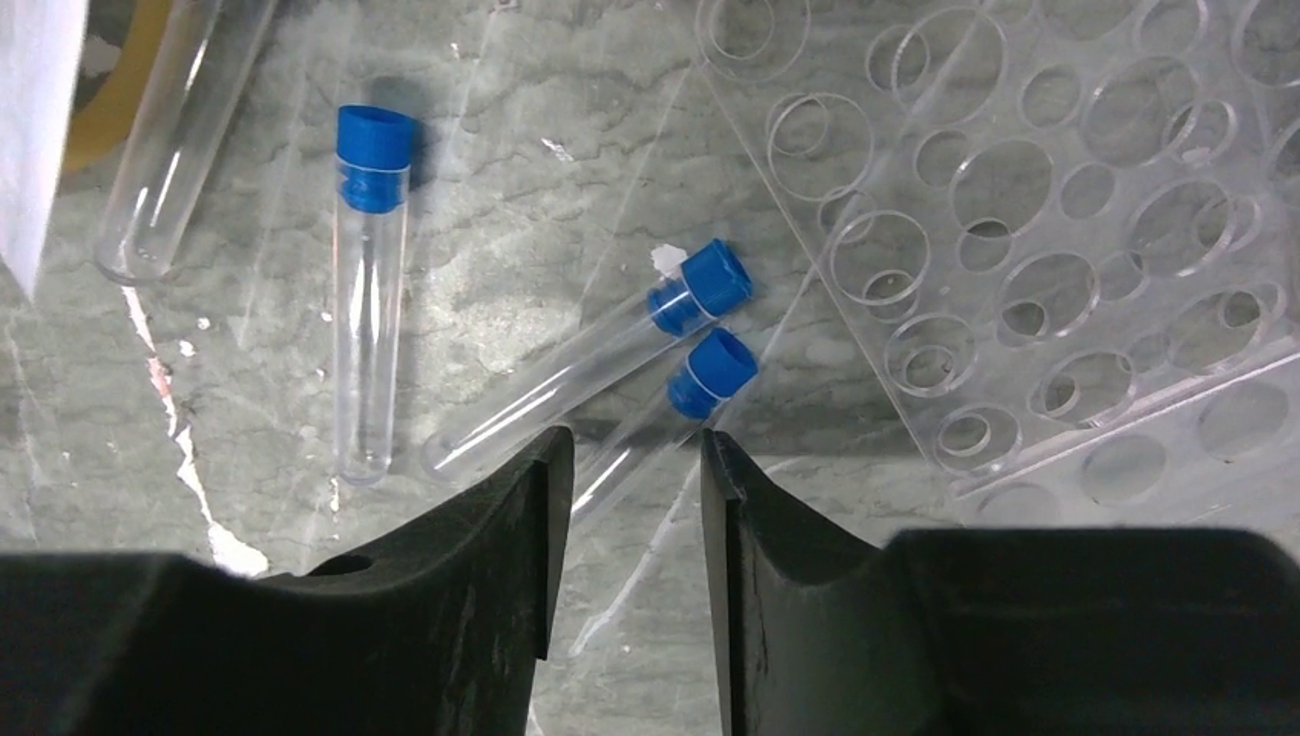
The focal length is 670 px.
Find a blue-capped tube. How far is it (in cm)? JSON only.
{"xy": [692, 298], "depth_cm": 13.4}
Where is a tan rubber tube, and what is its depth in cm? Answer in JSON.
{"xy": [101, 121], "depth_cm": 12.5}
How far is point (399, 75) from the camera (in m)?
0.12
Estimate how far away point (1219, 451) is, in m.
0.15
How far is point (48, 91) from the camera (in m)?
0.09
